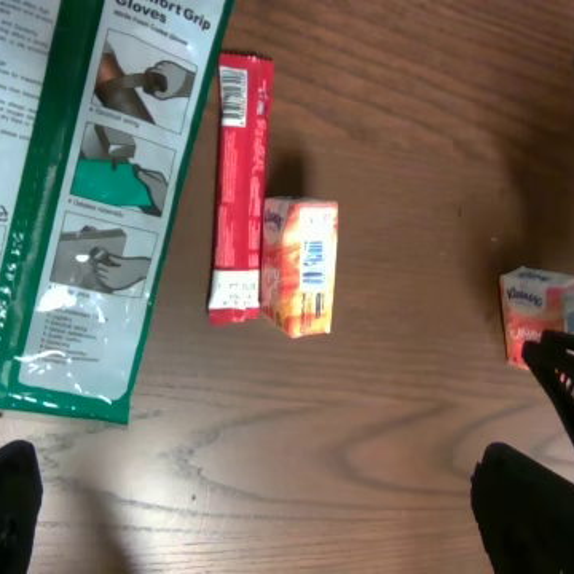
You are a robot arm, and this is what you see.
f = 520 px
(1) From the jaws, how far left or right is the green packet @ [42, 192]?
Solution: 10.8 centimeters left
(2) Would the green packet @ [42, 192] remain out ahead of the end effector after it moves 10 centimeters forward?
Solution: yes
